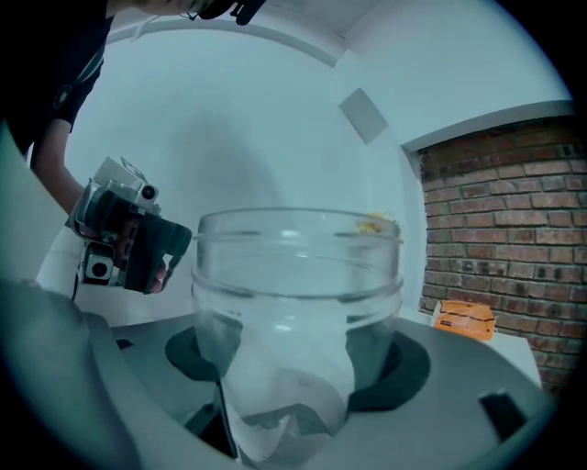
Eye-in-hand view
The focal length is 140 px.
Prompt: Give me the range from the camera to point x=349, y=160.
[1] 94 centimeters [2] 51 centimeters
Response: 2

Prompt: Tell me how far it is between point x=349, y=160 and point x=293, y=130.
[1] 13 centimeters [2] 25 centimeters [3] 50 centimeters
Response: 2

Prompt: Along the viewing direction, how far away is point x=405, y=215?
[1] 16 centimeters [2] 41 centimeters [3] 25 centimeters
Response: 2

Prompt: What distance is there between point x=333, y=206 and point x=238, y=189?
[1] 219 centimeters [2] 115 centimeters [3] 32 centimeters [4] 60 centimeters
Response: 3

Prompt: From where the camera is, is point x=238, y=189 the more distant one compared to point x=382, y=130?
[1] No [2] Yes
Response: 1

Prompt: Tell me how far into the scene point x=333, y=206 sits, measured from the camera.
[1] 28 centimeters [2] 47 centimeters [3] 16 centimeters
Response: 2

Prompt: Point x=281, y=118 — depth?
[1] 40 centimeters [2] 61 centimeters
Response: 1

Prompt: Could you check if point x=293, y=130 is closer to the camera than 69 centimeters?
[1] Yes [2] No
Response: 1

